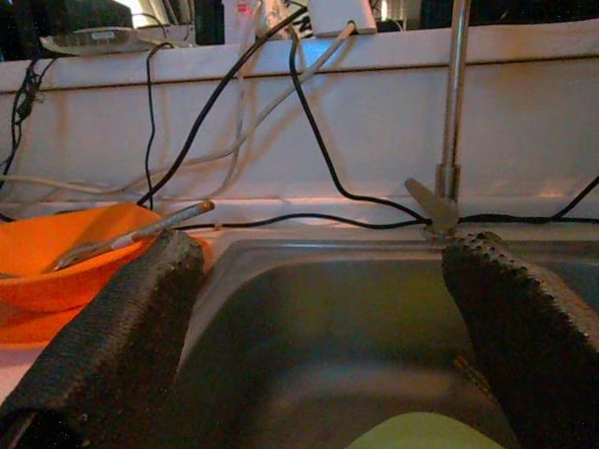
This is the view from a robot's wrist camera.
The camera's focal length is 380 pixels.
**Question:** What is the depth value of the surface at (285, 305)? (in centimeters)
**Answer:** Roughly 42.1 cm.

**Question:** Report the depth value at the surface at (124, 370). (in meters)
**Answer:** Roughly 0.060 m.

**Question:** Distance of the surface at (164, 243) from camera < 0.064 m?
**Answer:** No.

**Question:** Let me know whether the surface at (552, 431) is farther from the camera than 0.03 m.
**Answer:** Yes.

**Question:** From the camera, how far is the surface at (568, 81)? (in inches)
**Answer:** Roughly 16.5 in.

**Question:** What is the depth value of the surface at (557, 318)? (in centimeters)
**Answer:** Roughly 6.3 cm.

